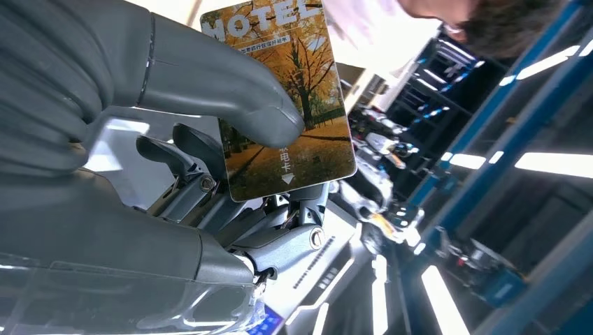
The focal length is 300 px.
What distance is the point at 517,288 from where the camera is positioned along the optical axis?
1.798 metres

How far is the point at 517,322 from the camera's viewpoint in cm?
182.0

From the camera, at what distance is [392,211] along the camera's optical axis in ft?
6.642

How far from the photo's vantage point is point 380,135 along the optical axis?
3.763 metres

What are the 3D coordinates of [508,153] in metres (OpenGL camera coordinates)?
(2.323, 0.190, -3.250)

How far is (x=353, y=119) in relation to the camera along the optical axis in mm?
3995

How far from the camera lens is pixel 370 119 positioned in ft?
12.589

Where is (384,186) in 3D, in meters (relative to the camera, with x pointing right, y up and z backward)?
(0.577, -0.099, -1.942)

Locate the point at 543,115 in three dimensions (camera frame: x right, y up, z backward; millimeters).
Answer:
(2524, 571, -3039)

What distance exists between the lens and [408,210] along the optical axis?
2.052m

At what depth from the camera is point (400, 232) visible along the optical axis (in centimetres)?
199.1

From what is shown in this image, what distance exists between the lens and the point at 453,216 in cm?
358.6
